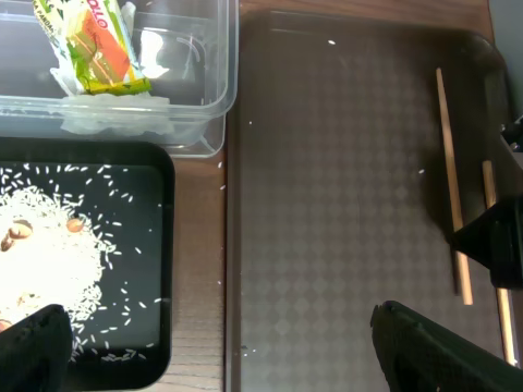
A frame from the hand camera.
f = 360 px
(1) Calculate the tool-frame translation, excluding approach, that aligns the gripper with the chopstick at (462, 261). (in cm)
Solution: Aligning the claw with the chopstick at (462, 261) in the tool frame takes 23.7 cm to the right and 13.6 cm down.
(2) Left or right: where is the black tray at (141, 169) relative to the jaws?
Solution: For alignment with the black tray at (141, 169), the direction of travel is left.
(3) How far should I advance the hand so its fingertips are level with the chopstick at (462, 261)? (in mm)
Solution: The chopstick at (462, 261) lies ahead of the gripper tips, along the gripper axis, by 209 mm.
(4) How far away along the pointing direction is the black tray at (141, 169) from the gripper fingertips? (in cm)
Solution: Only counting the approach direction, the black tray at (141, 169) is forward of the fingertip plane by 22.6 cm.
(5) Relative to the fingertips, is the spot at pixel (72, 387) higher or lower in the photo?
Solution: In the photo, the spot at pixel (72, 387) appears lower than the fingertips.
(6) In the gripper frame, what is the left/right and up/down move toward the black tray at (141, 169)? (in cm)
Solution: The in-plane displacement from the gripper axis to the black tray at (141, 169) amounts to 7.1 cm to the left and 4.7 cm down.
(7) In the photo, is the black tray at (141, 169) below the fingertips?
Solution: No.
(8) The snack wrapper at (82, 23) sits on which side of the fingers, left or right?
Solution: In the photo, the snack wrapper at (82, 23) is found to the left of the gripper.
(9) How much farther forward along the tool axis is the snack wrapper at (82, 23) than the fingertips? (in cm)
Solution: The approach depth from the fingertips to the snack wrapper at (82, 23) is about 20.9 cm.
